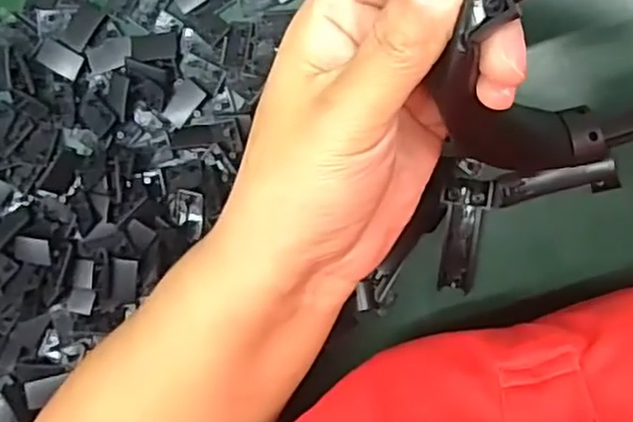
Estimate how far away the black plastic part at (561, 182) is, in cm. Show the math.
Edge pixels: (493, 193), (617, 173)
True span ≈ 6.4 cm
Span in the image = √((617 − 493)² + (193 − 173)²) = 126 px
Focal length ≈ 660 px
Distance = focal length × true span / span in the image = 660 × 6.4 / 126 = 33.5 cm
